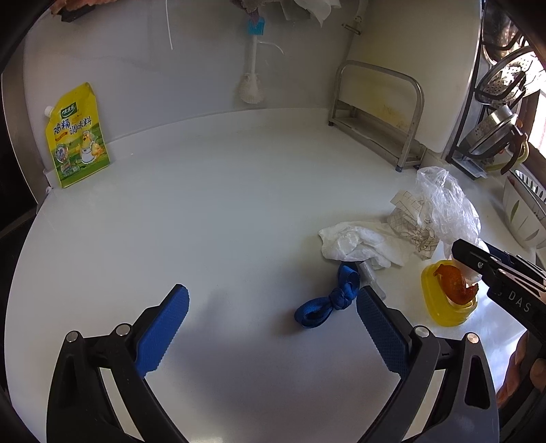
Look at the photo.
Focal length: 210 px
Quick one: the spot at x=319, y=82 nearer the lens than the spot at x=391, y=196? No
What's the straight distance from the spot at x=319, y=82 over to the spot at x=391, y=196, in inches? I'd say 12 in.
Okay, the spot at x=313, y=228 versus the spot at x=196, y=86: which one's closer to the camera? That's the spot at x=313, y=228.
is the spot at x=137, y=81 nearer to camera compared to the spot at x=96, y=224 No
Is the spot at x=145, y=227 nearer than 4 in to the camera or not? No
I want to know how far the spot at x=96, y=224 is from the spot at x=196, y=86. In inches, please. Somewhere around 11 in.
